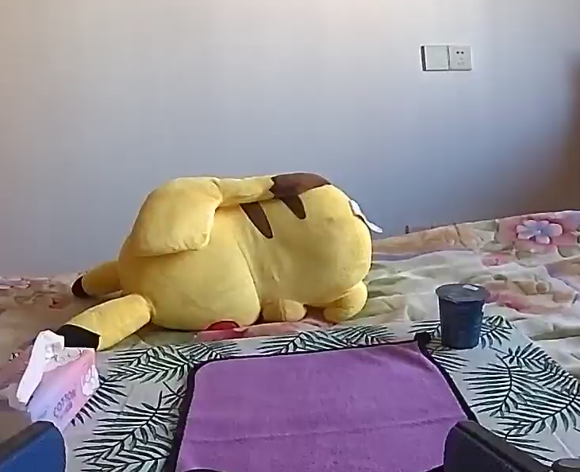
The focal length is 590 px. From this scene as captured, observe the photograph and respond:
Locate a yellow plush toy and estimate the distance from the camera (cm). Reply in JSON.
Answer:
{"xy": [244, 263], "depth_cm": 85.8}

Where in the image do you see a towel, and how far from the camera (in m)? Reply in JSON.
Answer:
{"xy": [317, 415], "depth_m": 0.556}

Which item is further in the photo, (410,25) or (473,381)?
(410,25)

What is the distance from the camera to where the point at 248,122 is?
1.839 m

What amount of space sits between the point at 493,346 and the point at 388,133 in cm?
126.9

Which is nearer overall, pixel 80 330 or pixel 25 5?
pixel 80 330

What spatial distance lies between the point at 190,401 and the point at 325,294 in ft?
1.088

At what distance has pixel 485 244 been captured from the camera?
3.737 feet

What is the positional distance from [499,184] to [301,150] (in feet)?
2.258

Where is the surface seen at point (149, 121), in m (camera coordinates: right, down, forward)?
(-0.438, -0.364, 1.808)

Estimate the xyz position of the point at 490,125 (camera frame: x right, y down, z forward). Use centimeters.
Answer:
(67.6, -38.0, 189.3)

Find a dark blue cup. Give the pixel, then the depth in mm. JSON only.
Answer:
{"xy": [459, 315], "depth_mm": 686}

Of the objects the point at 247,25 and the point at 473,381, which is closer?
the point at 473,381

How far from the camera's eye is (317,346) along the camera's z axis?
734mm

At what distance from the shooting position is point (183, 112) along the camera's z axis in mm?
1813

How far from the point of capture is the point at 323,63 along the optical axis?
1815 millimetres

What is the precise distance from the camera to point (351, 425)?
1.757 feet

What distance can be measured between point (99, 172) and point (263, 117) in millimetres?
553

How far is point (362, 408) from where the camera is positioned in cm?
56.5

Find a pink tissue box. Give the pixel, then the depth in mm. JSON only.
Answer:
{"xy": [59, 388], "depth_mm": 547}

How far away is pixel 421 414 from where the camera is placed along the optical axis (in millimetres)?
547
